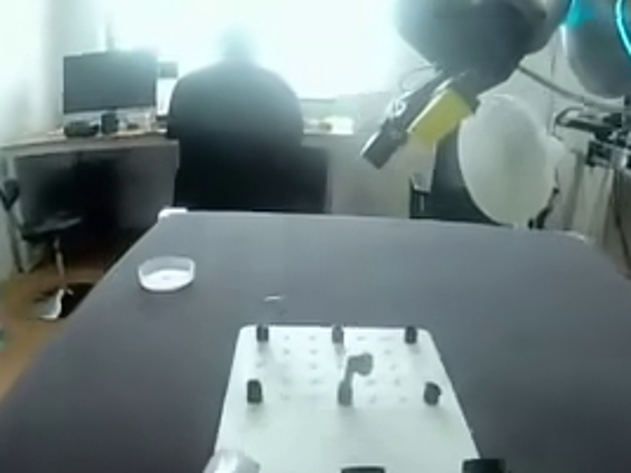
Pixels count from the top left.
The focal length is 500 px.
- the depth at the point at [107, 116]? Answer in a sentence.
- The point at [107, 116] appears at a camera distance of 7.1 feet.
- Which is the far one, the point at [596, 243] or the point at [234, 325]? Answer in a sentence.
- Between the point at [596, 243] and the point at [234, 325], the object deeper in the scene is the point at [596, 243].
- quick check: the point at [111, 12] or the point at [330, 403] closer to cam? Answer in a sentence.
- For the point at [111, 12] versus the point at [330, 403], closer to the camera is the point at [330, 403].
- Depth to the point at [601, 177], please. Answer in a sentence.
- The point at [601, 177] lies at roughly 7.2 feet from the camera.
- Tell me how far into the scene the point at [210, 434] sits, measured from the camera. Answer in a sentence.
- The point at [210, 434] appears at a camera distance of 0.9 feet.
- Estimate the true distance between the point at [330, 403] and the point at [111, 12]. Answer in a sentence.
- Between the point at [330, 403] and the point at [111, 12], the distance is 10.2 feet.
